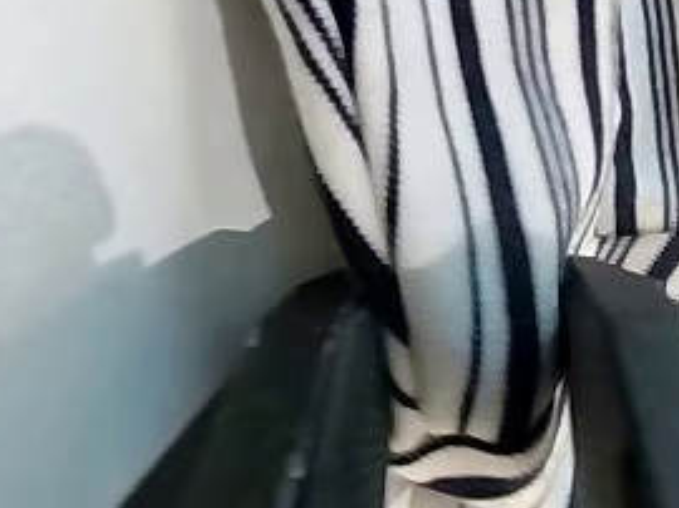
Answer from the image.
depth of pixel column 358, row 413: 3.0 in
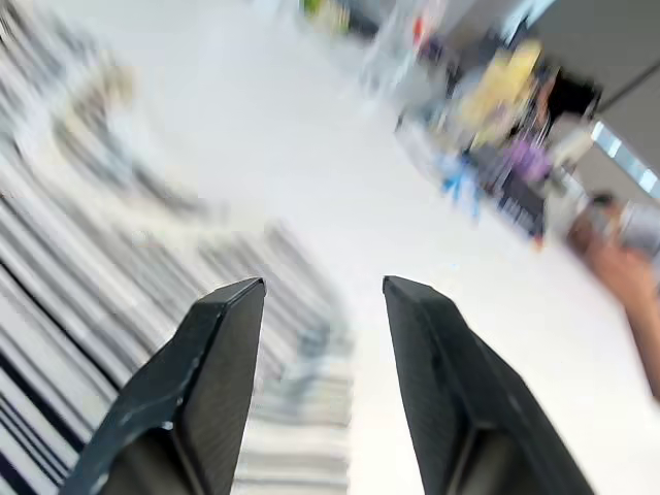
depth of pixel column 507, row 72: 18.6 in
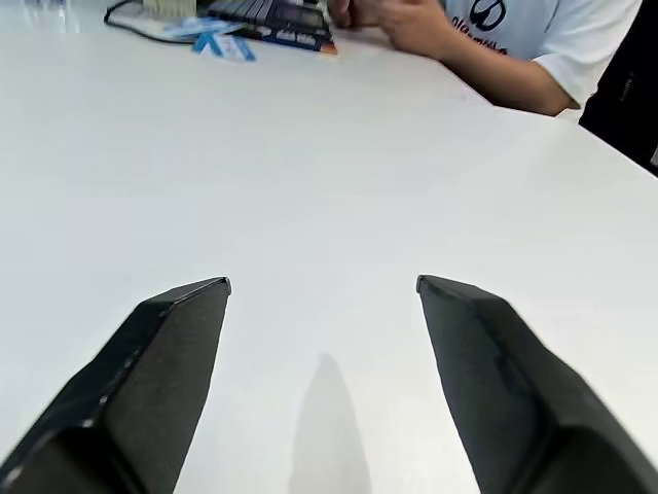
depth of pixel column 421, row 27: 21.5 in
